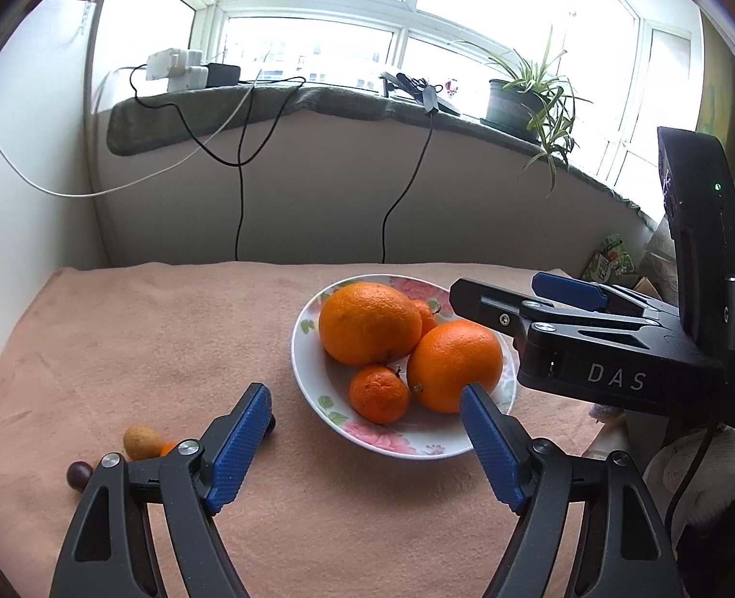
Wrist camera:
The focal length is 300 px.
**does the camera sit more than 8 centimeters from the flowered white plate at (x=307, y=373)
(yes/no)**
Yes.

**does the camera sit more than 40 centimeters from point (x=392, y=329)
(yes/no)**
No.

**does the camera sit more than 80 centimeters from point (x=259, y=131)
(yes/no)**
No.

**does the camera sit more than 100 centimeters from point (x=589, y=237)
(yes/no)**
No.

